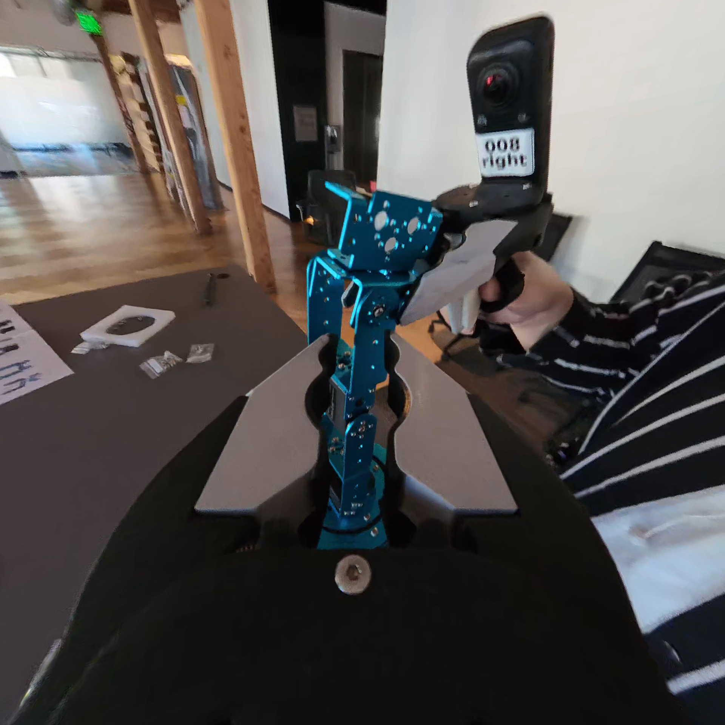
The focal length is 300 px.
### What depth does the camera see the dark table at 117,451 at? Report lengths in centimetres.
40.4 centimetres from the camera.

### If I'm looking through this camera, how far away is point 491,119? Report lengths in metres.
The depth is 0.199 metres.

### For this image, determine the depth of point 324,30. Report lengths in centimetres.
Somewhere near 407.6 centimetres.

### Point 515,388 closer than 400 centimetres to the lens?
Yes

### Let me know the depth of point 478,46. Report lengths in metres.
Roughly 0.174 metres.

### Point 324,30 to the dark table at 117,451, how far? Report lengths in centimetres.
Somewhere around 586.8 centimetres.

